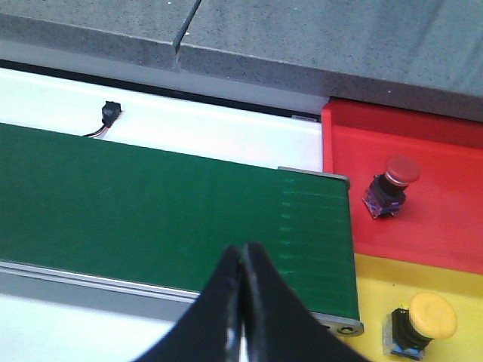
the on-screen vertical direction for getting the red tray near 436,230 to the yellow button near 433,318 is down
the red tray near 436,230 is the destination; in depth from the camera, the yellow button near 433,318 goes farther
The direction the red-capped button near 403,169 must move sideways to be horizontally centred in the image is left.
